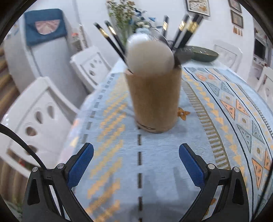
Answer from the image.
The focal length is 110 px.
[INFO] straight-line distance the white spoon @ x=150, y=54 to the round wooden utensil holder @ x=154, y=101: 0.066 m
[INFO] the white spoon @ x=150, y=54 camera distance: 0.104 m
[INFO] distance from camera to the round wooden utensil holder @ x=154, y=101: 0.148 m
[INFO] the spot at x=219, y=85 → the spot at x=169, y=99 length: 0.298 m
[INFO] camera proximity the spot at x=169, y=99 vs the spot at x=139, y=26: the spot at x=169, y=99
[INFO] closer: the spot at x=145, y=83 or the spot at x=128, y=158: the spot at x=145, y=83
